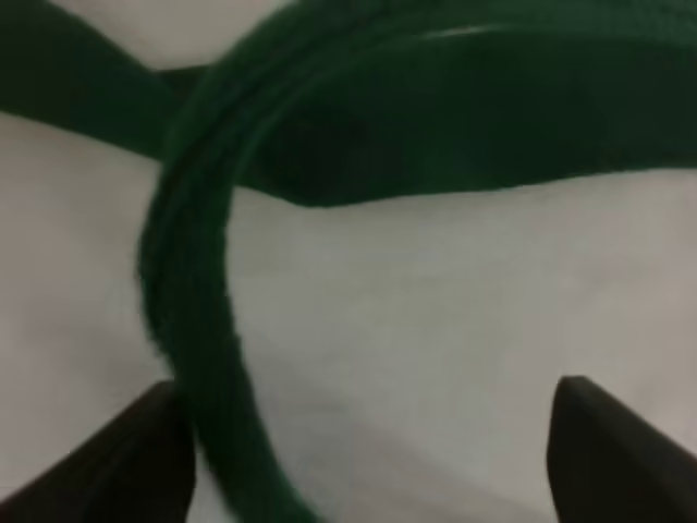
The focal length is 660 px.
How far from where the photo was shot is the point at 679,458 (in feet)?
0.301

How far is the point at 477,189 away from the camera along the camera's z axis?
8.38 inches

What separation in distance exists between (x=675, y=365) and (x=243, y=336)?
0.169 metres

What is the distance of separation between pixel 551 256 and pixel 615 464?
142 millimetres

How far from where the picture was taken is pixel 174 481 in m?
0.111

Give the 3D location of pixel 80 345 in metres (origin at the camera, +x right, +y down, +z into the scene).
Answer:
(-0.084, 0.025, 0.204)

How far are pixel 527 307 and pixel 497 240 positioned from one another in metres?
0.029

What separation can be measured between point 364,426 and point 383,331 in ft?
0.119

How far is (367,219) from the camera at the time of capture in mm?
213

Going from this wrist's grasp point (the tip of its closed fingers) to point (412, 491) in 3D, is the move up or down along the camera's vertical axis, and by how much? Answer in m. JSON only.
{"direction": "down", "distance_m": 0.054}

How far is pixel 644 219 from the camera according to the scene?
0.780 ft

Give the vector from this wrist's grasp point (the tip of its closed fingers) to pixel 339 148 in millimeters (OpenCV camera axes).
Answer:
(-8, -65, 75)

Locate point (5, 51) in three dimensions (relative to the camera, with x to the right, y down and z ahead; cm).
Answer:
(-9.0, -5.5, 17.2)

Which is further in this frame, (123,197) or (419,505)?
(419,505)

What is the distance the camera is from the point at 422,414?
0.783ft

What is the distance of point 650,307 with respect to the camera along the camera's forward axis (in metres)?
0.250

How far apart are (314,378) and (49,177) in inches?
4.08

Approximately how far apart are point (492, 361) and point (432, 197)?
0.217 ft

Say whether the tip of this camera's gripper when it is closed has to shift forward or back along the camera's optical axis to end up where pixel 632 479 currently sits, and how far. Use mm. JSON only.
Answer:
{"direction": "back", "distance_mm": 32}

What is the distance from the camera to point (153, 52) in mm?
184

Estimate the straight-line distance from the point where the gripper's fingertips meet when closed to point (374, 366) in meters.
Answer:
0.106

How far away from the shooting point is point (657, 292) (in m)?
0.249

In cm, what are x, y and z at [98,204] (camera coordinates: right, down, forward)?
(-7.4, -1.8, 19.3)
